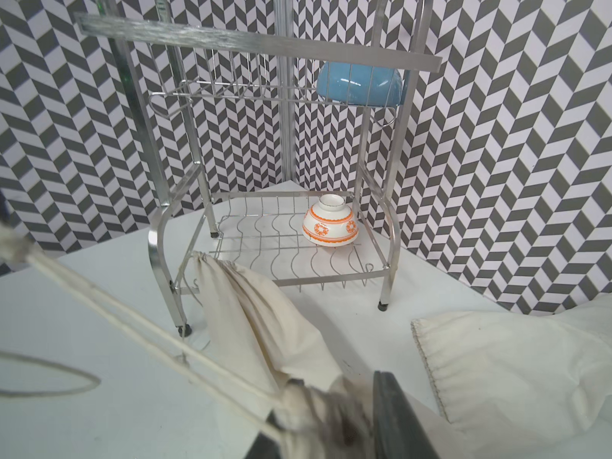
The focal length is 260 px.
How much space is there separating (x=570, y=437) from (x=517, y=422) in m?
0.060

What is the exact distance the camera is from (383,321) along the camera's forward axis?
409mm

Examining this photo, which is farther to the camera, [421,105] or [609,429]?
[421,105]

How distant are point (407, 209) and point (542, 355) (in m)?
0.317

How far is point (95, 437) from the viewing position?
288 mm

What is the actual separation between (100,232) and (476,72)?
31.37 inches

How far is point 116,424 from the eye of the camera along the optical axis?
0.976ft

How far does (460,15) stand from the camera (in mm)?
380

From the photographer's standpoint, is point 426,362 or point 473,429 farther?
point 426,362

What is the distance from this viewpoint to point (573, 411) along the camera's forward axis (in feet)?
0.961

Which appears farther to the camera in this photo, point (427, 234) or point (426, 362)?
point (427, 234)

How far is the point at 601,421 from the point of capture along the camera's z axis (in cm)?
29.3

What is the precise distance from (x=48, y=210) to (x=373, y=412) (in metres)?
0.710

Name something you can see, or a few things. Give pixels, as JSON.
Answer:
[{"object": "twisted white drawstring", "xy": [131, 332]}, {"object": "bright wire rack", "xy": [254, 38]}]

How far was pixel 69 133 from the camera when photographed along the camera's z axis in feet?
1.656

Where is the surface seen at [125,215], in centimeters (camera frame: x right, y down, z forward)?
(-42.2, -2.9, 62.4)

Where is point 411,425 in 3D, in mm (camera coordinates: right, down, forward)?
(27, 47, 63)

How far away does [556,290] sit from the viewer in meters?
0.382
